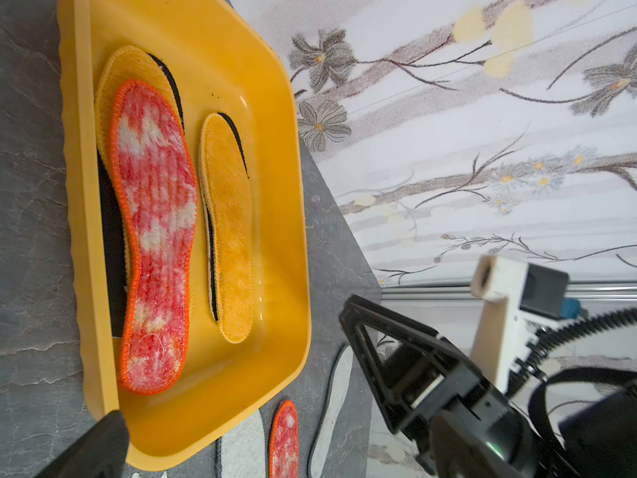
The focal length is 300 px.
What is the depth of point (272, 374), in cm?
32.5
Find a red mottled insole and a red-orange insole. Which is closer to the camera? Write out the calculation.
Red mottled insole: at (285, 428), depth ~ 42.2 cm
Red-orange insole: at (153, 174), depth ~ 23.8 cm
Compare the depths: 23.8 < 42.2
Closer to the camera: red-orange insole
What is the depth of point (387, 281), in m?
0.960
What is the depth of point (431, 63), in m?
0.439
